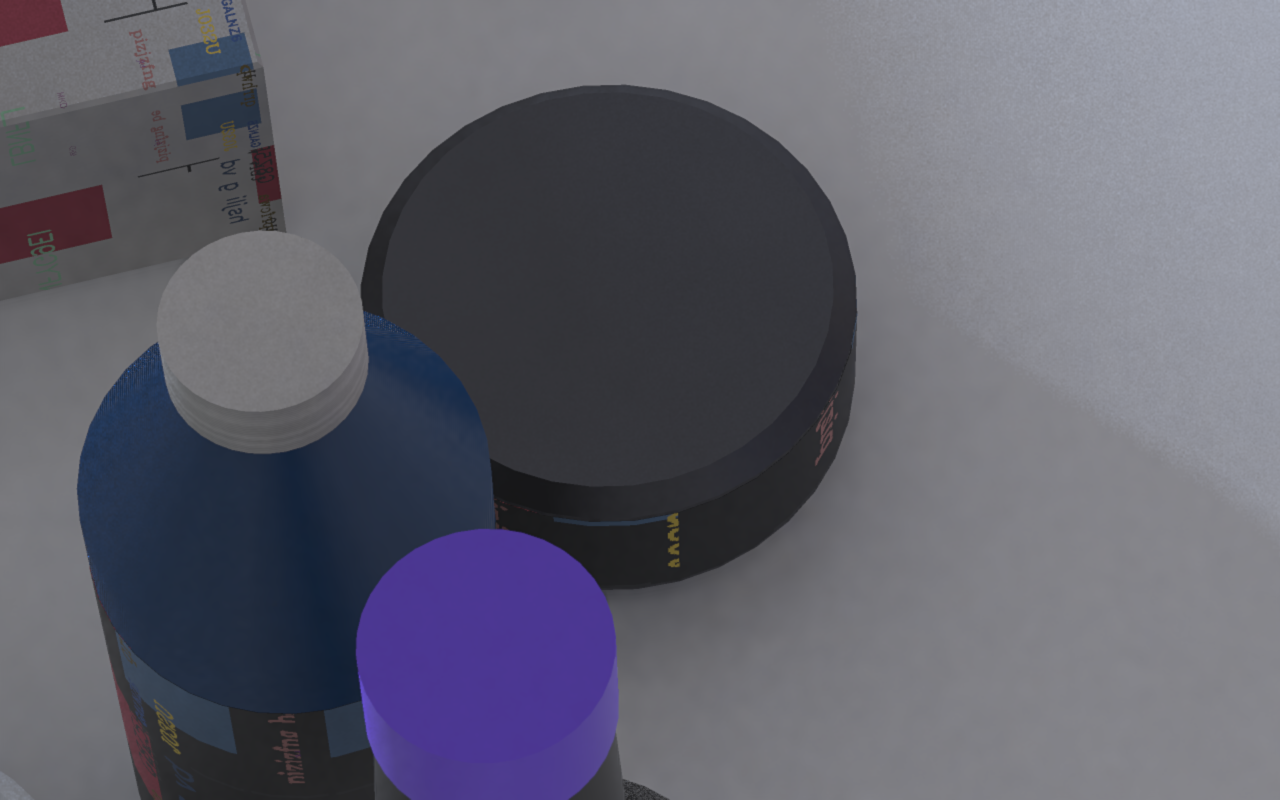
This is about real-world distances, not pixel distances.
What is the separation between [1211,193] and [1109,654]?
0.093m

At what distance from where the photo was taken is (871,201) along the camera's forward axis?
1.059 m

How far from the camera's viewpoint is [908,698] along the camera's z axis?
3.322 feet

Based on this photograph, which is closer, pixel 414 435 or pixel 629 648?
pixel 414 435

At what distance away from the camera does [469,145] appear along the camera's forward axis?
1.025 m

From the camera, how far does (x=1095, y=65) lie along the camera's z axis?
3.515ft

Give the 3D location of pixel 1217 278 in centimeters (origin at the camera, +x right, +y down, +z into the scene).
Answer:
(10.2, -2.1, 105.0)

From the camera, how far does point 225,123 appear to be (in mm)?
1019

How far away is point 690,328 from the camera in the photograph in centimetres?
100.7

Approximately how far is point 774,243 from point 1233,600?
100mm

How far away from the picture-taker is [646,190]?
3.347 feet

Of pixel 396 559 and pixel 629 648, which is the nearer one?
pixel 396 559

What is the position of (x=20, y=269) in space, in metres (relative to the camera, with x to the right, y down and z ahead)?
(-0.109, -0.023, 1.044)

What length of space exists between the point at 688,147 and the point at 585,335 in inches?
1.61

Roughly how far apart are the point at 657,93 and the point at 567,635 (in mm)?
356

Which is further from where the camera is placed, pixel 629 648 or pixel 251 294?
pixel 629 648

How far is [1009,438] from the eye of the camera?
103.6cm
